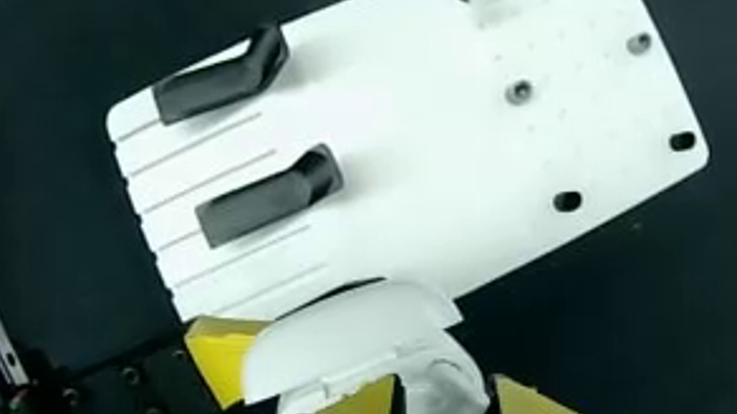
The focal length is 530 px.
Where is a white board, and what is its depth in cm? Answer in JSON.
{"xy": [400, 76], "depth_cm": 26.0}
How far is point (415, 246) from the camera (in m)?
0.256
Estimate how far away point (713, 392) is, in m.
0.292
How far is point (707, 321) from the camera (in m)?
0.291
